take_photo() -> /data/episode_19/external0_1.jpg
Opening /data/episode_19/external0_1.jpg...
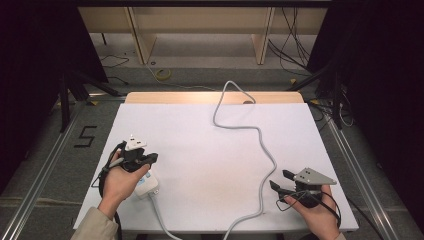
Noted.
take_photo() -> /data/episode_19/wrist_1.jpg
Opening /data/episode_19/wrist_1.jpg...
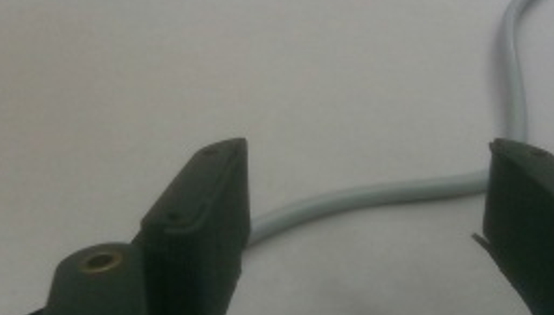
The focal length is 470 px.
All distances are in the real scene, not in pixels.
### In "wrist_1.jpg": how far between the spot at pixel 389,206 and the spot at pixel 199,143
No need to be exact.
Just about 79 millimeters.

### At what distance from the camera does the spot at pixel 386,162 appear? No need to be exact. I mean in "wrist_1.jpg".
I'd estimate 180 millimeters.

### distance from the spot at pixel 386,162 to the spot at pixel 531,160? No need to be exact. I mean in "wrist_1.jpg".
It's about 95 millimeters.

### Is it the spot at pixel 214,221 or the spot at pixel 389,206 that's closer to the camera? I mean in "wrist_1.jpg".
That would be the spot at pixel 214,221.

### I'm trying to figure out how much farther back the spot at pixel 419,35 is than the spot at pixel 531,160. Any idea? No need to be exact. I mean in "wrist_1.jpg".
Something like 142 millimeters.

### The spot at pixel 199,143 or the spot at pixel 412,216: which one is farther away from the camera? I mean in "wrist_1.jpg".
The spot at pixel 199,143 is the more distant one.

